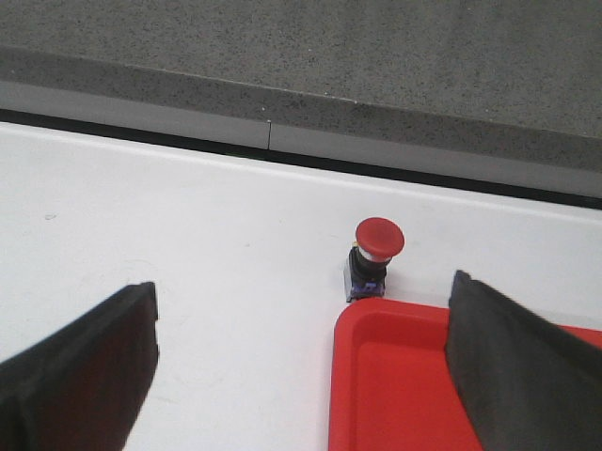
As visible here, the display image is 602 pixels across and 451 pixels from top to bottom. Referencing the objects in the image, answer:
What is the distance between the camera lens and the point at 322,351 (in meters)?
0.37

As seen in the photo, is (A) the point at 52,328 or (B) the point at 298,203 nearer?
(A) the point at 52,328

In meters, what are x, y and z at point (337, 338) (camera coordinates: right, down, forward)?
(0.026, 0.100, 0.345)

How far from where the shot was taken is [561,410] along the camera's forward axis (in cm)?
7.1

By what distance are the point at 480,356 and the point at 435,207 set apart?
0.41m

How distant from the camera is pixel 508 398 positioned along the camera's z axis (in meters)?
0.08

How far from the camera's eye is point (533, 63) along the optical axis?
530 millimetres

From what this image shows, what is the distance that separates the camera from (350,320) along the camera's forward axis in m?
0.36

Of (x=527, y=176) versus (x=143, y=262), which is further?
(x=527, y=176)

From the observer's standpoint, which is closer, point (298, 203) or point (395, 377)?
point (395, 377)

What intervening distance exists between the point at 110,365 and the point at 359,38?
505mm

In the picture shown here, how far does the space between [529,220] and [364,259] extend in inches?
9.20

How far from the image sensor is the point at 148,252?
1.367 ft

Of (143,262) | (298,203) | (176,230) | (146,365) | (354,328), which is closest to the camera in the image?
(146,365)

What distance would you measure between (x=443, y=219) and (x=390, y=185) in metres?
0.07

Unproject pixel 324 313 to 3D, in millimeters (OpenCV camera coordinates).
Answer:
(20, 93, 394)

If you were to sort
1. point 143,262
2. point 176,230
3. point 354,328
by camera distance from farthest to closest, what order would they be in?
point 176,230
point 143,262
point 354,328

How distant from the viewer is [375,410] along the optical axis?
340mm

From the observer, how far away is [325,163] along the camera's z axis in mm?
527

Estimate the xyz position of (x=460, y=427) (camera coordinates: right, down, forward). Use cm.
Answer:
(11.6, 16.3, 33.9)

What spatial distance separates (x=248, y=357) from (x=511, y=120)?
326 millimetres

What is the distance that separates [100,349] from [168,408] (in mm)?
281

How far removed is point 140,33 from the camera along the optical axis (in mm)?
483
